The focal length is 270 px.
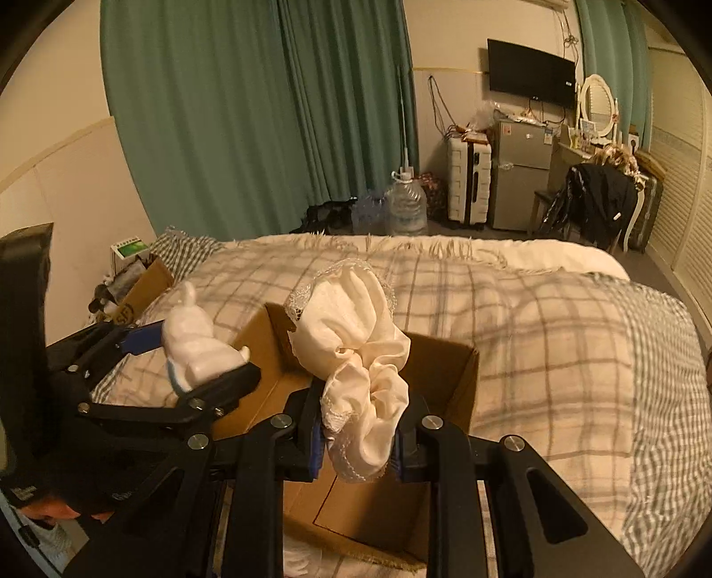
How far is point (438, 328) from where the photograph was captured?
33.9 centimetres

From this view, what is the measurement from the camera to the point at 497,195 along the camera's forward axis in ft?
5.22

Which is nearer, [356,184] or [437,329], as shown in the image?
[437,329]

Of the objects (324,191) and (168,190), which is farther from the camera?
(324,191)

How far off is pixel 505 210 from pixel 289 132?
1.69 metres

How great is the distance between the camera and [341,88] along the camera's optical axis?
1680mm

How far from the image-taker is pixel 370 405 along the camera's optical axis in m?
0.09

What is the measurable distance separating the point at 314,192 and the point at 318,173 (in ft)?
0.61

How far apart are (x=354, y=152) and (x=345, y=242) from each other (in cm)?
178.1

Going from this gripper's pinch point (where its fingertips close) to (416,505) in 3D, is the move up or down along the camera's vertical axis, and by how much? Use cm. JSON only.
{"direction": "down", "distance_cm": 16.1}

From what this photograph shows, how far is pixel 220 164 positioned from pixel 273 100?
2.590 ft

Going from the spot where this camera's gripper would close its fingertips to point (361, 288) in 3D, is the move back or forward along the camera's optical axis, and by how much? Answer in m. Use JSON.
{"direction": "back", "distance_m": 0.022}

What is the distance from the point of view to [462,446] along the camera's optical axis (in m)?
0.07

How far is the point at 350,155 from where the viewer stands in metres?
2.06

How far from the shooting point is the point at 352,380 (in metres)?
0.09

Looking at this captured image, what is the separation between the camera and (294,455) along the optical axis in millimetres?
68

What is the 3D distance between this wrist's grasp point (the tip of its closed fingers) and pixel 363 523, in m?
0.19

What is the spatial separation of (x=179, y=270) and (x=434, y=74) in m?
2.05

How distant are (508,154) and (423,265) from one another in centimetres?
154.9

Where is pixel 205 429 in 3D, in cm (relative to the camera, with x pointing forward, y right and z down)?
(9.7, -6.6, 5.8)

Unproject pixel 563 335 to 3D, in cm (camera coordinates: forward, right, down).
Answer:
(24.8, 23.9, 4.3)

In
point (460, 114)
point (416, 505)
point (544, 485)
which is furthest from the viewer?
point (460, 114)

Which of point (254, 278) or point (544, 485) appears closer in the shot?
point (544, 485)

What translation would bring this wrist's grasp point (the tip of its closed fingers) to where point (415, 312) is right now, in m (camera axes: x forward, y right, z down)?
(0.238, 0.079, -0.017)

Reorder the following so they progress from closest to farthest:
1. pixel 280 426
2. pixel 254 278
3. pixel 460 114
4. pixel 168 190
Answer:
pixel 280 426, pixel 254 278, pixel 168 190, pixel 460 114

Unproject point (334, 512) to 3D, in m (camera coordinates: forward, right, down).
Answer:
(0.204, -0.020, 0.206)

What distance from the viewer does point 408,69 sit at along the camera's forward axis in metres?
1.47
